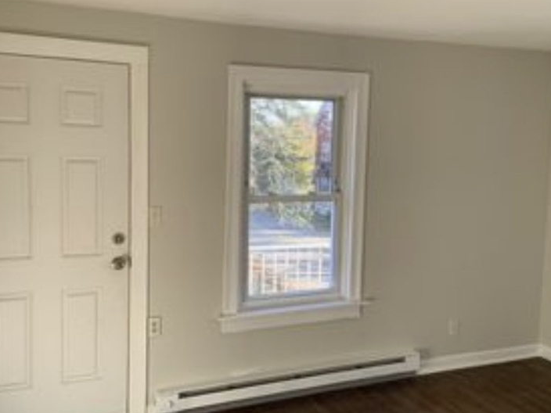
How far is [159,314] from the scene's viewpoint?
11.4ft

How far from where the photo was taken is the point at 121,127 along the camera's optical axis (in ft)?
10.7

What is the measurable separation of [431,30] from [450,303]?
1823 millimetres

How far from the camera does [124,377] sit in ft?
11.3

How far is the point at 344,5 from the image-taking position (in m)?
2.92

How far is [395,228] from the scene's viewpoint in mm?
3996

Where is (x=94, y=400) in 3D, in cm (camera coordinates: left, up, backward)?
(97, -104, -339)

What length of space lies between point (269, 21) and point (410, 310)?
2052 millimetres

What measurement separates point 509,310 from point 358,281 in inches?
50.3

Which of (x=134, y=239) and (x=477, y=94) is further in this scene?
(x=477, y=94)

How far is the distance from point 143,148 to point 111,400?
138 cm

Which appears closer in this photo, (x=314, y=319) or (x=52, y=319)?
(x=52, y=319)

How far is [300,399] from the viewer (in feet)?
12.4

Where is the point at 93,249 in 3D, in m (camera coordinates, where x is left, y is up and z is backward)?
(0.94, -0.23, -3.29)

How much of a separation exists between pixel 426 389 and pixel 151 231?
78.7 inches

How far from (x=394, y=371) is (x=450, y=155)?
4.76 feet

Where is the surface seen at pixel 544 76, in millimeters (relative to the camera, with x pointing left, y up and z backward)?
(-1859, 901, -4293)

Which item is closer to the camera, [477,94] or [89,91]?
[89,91]

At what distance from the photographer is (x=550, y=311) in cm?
447

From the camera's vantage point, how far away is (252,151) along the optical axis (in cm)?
369

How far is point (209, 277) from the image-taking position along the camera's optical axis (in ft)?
11.7
